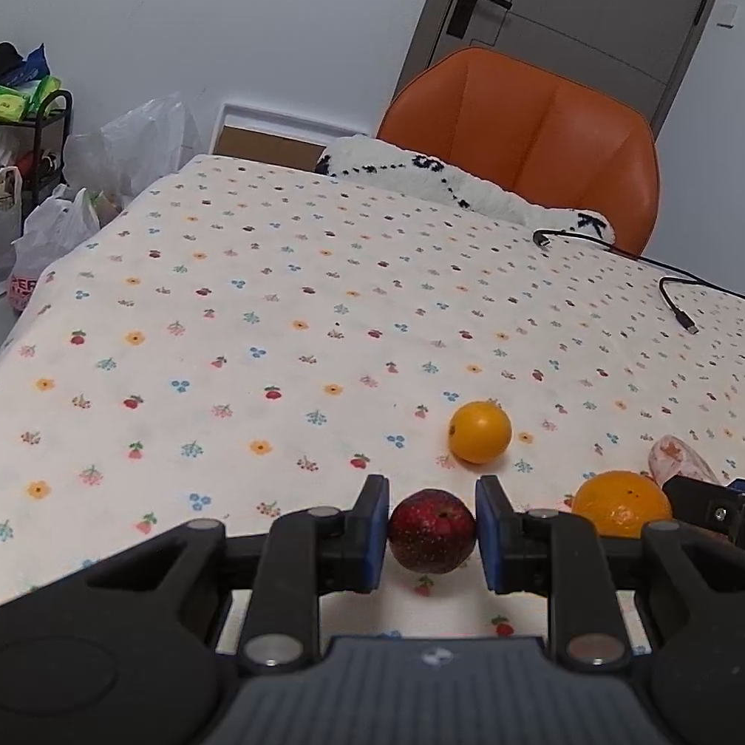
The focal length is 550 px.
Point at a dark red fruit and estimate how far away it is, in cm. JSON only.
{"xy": [432, 540], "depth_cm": 13.5}
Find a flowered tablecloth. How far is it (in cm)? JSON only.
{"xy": [264, 338], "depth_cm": 24.1}
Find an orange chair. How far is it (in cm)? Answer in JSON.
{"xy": [532, 149], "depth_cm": 89.3}
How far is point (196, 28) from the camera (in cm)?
126.6
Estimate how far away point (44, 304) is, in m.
0.202
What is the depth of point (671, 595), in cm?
7.5
